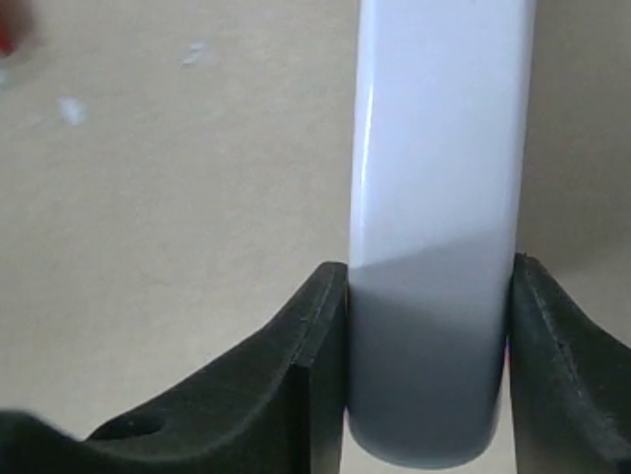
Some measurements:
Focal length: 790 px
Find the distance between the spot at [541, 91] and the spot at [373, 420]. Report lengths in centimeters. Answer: about 8.0 centimeters
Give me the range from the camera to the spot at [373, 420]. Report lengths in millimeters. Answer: about 138 millimeters
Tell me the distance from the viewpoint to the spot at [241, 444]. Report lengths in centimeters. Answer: about 6.9 centimeters
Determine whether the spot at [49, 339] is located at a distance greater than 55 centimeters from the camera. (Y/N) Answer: N
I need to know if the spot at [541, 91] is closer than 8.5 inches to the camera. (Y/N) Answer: Y
